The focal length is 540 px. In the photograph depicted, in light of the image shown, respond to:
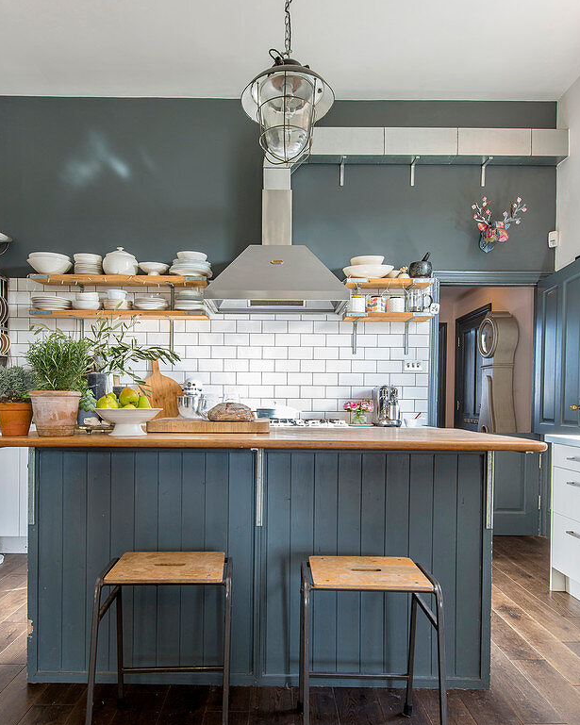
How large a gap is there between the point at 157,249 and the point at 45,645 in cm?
313

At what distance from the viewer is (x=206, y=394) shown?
4.31 meters

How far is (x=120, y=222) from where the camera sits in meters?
4.44

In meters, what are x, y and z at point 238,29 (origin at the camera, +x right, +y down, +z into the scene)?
(-0.35, -2.18, 3.80)

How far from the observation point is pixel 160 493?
2.09 metres

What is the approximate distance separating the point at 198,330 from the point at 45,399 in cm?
246

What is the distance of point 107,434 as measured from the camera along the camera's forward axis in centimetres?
204

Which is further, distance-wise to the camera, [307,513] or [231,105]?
[231,105]

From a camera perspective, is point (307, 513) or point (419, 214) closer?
point (307, 513)

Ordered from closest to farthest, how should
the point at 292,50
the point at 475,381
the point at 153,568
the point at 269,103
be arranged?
1. the point at 153,568
2. the point at 269,103
3. the point at 292,50
4. the point at 475,381

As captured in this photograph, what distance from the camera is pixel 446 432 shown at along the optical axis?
7.97 ft

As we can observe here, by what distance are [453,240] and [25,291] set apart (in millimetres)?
3442

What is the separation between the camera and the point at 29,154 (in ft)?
14.6

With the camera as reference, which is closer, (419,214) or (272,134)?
(272,134)

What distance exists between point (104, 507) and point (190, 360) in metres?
2.35

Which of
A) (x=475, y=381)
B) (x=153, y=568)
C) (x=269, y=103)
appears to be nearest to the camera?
(x=153, y=568)

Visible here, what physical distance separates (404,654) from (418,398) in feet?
8.28

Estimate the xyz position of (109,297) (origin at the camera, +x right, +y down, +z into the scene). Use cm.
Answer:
(-136, -48, 413)

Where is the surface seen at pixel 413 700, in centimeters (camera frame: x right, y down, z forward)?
(47, 128, 198)

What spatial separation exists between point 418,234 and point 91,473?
3350mm

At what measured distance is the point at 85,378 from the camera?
83.8 inches

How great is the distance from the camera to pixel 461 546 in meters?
2.11

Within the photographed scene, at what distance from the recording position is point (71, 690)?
198 cm
